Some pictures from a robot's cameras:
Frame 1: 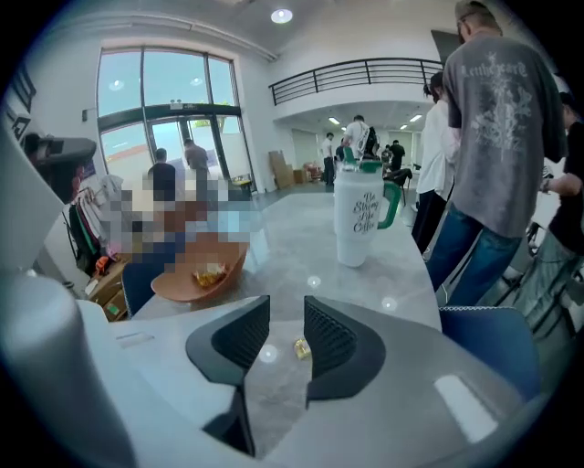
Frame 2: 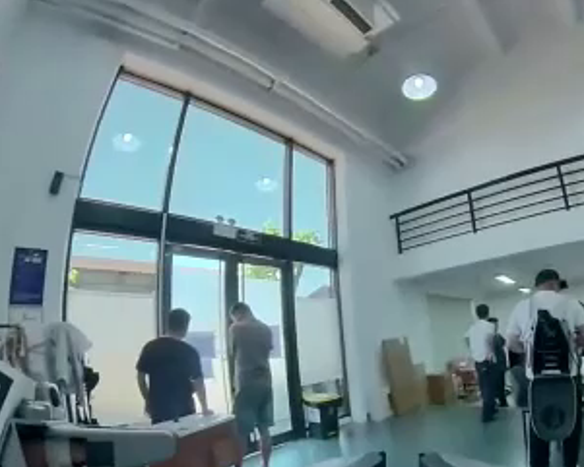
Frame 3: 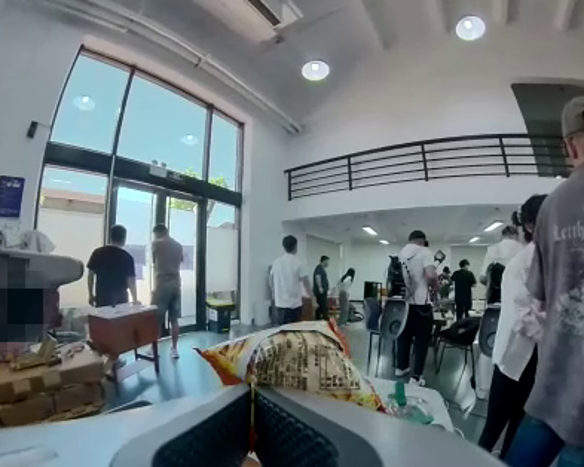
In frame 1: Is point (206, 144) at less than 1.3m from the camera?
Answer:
Nope.
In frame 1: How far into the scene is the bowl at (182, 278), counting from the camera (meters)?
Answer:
0.30m.
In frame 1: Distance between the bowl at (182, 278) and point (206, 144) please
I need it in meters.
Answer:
3.70m.
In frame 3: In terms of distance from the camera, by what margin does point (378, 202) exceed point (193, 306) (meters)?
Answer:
0.85m.
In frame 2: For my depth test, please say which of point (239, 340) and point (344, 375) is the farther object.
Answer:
Point (344, 375).
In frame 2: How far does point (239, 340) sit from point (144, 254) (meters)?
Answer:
1.37m.
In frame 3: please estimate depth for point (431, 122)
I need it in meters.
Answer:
4.02m.
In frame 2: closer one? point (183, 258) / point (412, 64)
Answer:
Point (183, 258).
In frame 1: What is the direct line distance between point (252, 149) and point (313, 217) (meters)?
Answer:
3.94m.
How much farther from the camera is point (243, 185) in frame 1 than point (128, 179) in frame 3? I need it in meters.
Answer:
0.75m.
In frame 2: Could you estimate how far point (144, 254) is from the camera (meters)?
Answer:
3.26m.
